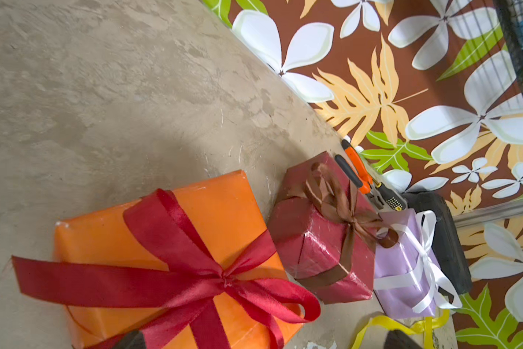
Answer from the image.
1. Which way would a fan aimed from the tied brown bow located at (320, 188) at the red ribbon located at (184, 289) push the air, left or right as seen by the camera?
left
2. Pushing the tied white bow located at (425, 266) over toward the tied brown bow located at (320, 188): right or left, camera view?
left
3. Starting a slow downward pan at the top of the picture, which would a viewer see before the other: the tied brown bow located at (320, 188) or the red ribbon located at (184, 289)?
the tied brown bow
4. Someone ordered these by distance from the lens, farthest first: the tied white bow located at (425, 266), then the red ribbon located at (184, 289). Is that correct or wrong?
correct
